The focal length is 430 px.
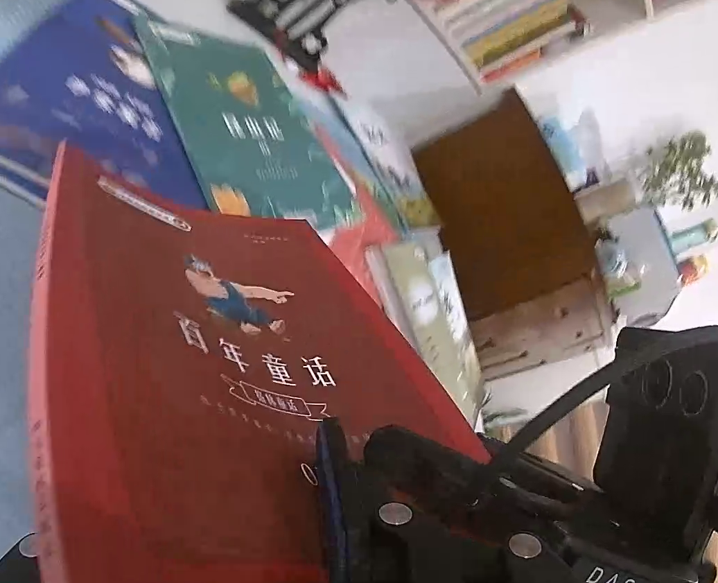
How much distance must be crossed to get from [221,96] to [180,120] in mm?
62

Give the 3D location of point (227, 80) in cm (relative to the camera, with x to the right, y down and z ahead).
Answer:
(-10.3, -18.0, 31.7)

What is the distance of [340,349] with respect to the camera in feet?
0.608

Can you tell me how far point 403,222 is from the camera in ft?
1.719

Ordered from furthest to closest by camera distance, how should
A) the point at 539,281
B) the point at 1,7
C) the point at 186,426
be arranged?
1. the point at 539,281
2. the point at 1,7
3. the point at 186,426

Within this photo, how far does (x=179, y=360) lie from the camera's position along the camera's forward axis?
11.8cm

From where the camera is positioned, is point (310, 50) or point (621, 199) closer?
point (310, 50)

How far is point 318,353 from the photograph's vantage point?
17.5cm

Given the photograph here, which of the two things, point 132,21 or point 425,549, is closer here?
point 425,549

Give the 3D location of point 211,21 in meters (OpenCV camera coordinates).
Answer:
(-0.146, -0.302, 0.382)

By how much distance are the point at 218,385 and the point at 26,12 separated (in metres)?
0.294

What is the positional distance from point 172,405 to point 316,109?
17.90 inches

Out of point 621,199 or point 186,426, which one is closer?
point 186,426

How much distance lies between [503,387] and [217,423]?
176.5cm

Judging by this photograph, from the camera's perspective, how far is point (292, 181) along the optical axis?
0.332 metres

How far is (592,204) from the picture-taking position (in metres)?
0.911

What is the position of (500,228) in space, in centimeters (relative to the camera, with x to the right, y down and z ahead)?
(23.7, -10.5, 67.9)

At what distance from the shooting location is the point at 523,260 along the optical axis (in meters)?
0.645

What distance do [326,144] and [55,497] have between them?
434mm

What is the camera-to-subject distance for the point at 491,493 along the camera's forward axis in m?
0.117

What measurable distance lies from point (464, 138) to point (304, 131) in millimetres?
469

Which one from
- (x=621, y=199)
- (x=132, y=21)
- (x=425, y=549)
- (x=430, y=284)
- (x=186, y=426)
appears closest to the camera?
(x=425, y=549)

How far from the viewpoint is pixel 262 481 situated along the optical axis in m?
0.105
